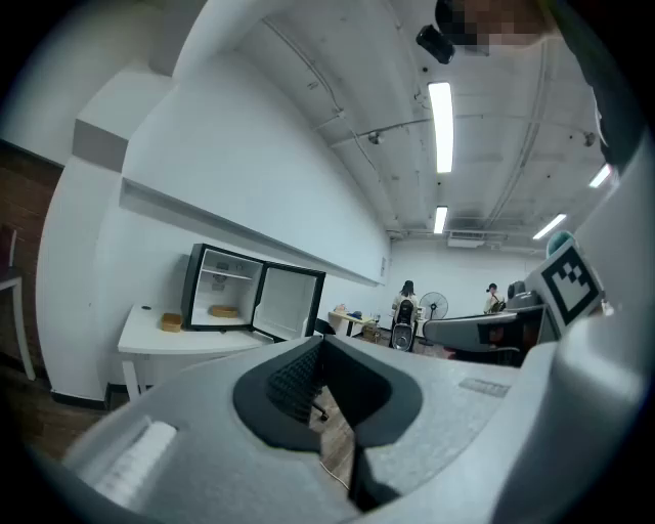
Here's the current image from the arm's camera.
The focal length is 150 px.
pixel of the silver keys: silver keys not visible
container pixel: (221, 311)
